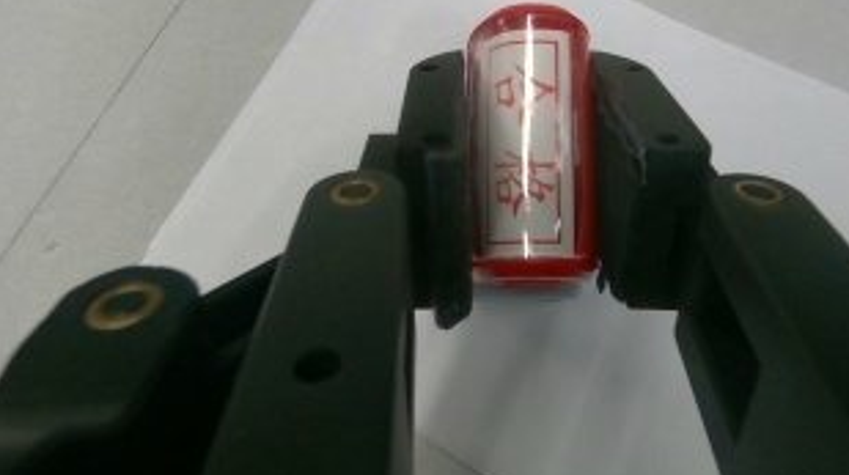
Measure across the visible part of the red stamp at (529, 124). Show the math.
True size ≈ 4.9 cm
Edge pixels: (526, 4), (535, 281)
Apparent size = √((535 − 526)² + (281 − 4)²) = 277 px
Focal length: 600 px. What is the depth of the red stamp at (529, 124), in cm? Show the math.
Distance from the camera = focal length × true size / apparent size = 600 × 4.9 / 277 = 10.6 cm
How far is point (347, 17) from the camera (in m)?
0.142
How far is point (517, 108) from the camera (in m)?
0.104
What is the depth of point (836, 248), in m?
0.069
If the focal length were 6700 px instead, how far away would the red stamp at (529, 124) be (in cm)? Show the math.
Distance from the camera = focal length × true size / apparent size = 6700 × 4.9 / 277 = 118.5 cm
